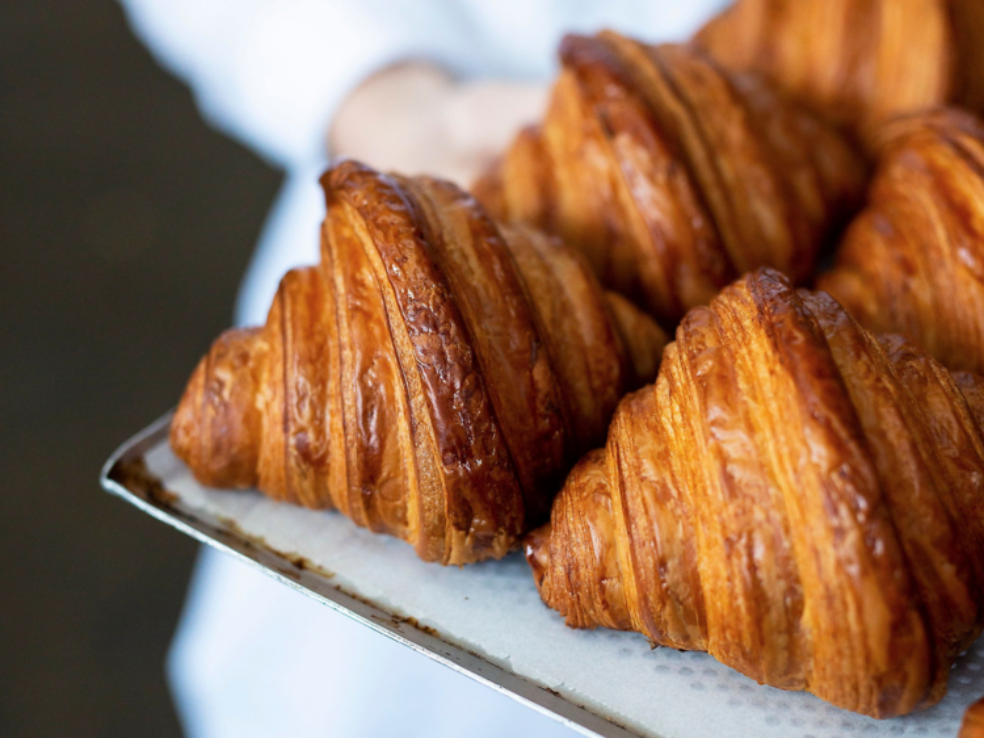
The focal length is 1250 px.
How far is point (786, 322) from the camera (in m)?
0.300
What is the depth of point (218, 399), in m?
0.350
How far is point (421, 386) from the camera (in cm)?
31.8
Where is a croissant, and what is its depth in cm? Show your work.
Location: (419, 370)
Endpoints: (175, 422), (655, 327)
Apparent span = √((655 − 175)² + (422 − 327)²) = 489 px
Actual span ≈ 13.0 cm
Distance = focal length × actual span ÷ apparent span = 1250 × 13.0 ÷ 489 = 33.2 cm
